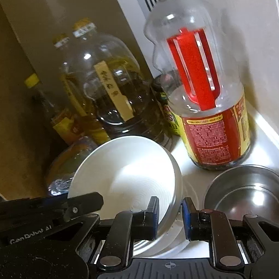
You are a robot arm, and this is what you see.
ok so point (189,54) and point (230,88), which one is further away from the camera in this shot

Point (230,88), I'd say.

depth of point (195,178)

Roughly 329 mm.

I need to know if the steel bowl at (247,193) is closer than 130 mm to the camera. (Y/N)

N

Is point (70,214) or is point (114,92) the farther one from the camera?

Point (114,92) is the farther one.

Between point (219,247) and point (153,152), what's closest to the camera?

That's point (219,247).

